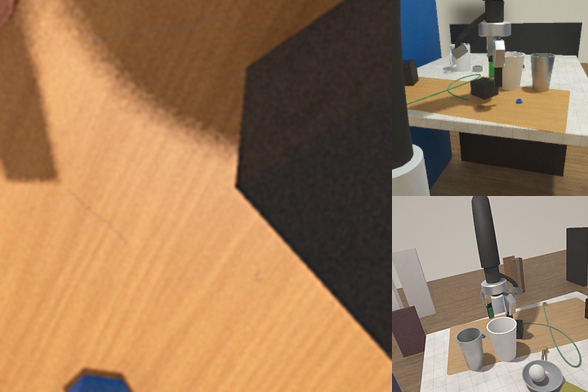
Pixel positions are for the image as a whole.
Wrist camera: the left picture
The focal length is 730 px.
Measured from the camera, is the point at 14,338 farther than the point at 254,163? Yes.
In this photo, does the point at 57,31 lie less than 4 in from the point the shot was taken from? No.
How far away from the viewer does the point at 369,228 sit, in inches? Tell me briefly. Estimated at 4.0 in.
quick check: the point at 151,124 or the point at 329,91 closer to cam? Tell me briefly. Closer: the point at 329,91
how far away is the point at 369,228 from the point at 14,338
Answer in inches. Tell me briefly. About 4.2 in apart.
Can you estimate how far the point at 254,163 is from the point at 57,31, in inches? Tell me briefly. Somewhere around 2.2 in.
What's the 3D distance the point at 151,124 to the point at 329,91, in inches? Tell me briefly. About 2.0 in apart.
